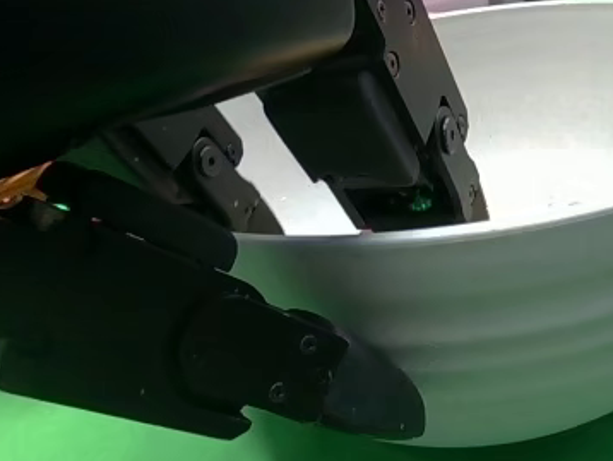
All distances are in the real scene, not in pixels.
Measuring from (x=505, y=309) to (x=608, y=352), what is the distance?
0.080ft

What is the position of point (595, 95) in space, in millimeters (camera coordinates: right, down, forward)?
(128, -60, 286)

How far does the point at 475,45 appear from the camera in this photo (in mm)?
313

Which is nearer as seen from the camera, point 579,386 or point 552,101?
point 579,386

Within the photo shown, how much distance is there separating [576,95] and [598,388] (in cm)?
18.4

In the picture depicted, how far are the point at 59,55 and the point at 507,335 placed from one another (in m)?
0.106

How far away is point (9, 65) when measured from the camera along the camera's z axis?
0.227 feet

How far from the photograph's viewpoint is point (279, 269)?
149 millimetres

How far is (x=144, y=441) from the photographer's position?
8.93 inches

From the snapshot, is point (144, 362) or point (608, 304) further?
point (608, 304)

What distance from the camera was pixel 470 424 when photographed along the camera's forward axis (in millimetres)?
163

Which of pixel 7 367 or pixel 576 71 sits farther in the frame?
pixel 576 71

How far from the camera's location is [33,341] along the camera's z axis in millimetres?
94

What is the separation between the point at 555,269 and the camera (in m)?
0.130

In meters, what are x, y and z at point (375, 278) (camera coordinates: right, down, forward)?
(0.015, 0.010, 0.139)

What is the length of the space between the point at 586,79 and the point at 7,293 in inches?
10.53

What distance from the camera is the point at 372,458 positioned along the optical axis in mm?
198

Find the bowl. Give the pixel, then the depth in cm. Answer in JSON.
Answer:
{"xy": [581, 302], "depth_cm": 13.6}
